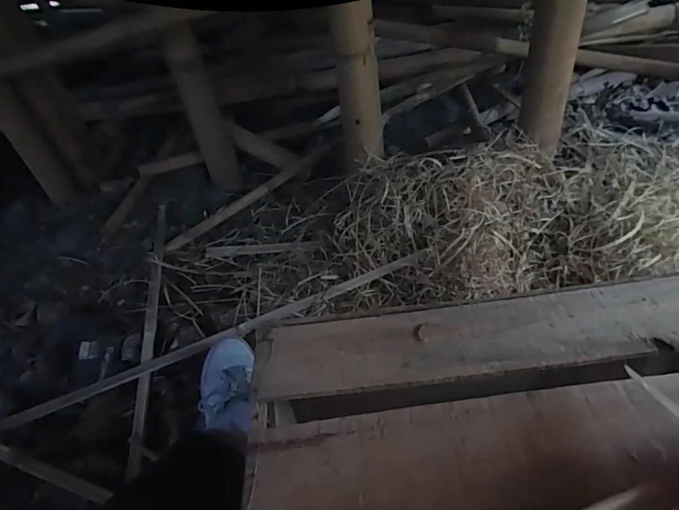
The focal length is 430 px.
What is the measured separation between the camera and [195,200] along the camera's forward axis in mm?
1269

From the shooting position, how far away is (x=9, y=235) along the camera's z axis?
1244mm

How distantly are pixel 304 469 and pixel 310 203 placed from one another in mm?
891

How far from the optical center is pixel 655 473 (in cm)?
27.8

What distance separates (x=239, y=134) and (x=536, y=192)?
2.824 feet

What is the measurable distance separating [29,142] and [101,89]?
27.2 cm

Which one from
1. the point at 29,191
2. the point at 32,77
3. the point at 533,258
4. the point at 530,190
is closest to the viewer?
the point at 533,258

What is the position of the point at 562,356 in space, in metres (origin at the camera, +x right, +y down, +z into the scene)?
(0.208, 0.094, 0.404)

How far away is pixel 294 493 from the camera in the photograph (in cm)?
33.4

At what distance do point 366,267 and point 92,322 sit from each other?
608 mm

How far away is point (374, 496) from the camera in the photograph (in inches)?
12.81

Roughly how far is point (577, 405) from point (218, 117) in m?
1.125

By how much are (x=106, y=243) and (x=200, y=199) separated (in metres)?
0.279

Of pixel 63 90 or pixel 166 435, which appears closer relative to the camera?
pixel 166 435

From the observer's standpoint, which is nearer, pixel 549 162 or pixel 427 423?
pixel 427 423

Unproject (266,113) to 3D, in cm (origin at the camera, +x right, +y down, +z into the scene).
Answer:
(-27.0, -52.5, 160.7)

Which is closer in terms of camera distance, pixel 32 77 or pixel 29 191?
pixel 32 77

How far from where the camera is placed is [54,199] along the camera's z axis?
127.3 centimetres

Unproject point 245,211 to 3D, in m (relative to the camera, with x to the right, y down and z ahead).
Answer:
(-0.271, -0.127, 1.255)

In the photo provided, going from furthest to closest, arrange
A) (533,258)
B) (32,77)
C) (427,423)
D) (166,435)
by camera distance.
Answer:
(32,77) > (533,258) > (166,435) > (427,423)

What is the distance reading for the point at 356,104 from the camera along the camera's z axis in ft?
3.309

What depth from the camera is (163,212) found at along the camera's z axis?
4.009 feet

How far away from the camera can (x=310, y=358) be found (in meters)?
0.436
